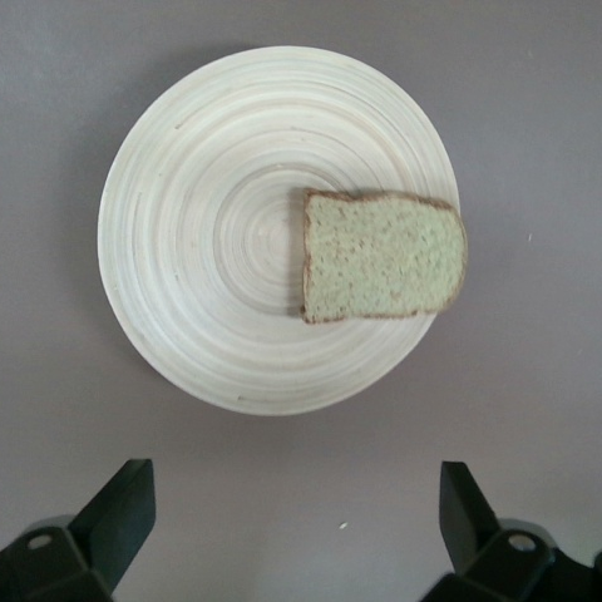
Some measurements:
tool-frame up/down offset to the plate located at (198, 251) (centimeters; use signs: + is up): +8.6
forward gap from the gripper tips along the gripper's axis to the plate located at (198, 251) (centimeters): 24.3
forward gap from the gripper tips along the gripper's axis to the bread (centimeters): 27.0
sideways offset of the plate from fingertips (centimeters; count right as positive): -9.6
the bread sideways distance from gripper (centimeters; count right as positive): +5.8
